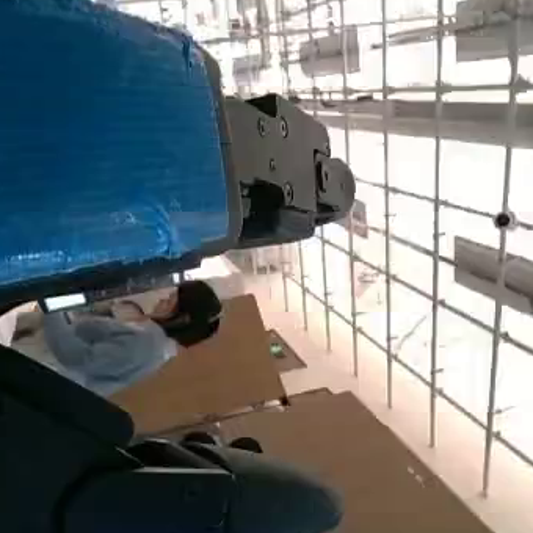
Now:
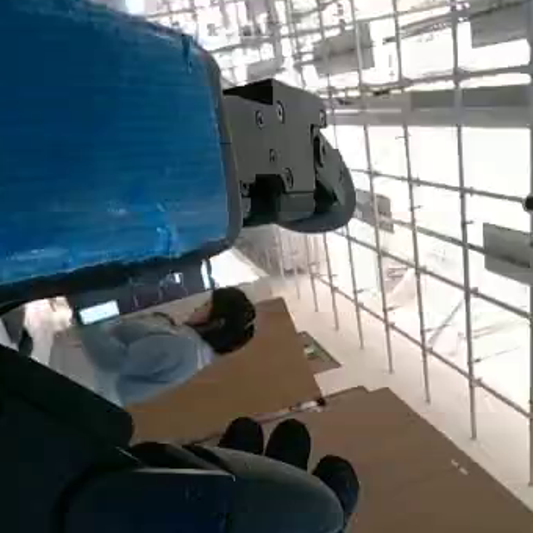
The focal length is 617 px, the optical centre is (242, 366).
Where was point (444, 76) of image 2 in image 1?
[427, 87]
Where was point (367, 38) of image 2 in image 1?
[354, 43]
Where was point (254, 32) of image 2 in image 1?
[243, 26]
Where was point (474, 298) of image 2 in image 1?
[441, 309]
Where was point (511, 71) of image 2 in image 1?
[492, 89]
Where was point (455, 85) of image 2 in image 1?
[437, 97]
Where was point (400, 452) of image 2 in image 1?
[359, 456]
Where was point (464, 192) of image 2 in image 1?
[439, 203]
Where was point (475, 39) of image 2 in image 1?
[459, 54]
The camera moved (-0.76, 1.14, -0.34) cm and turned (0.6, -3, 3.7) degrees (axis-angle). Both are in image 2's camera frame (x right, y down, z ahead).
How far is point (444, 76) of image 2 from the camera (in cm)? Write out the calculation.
Match in image 1: (427, 87)
Lens distortion: small
Corrected for the turn = (427, 87) rotated by (-0.6, 3, -3.7) degrees = (443, 78)
Parallax in y = 78 - 76 = 2 px, too small to triangulate
Depth ≈ 331.3 cm
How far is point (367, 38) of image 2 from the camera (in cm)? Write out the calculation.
Match in image 1: (354, 43)
Lens distortion: small
Corrected for the turn = (354, 43) rotated by (-0.6, 3, -3.7) degrees = (366, 40)
Parallax in y = 40 - 38 = 2 px, too small to triangulate
Depth ≈ 388.6 cm
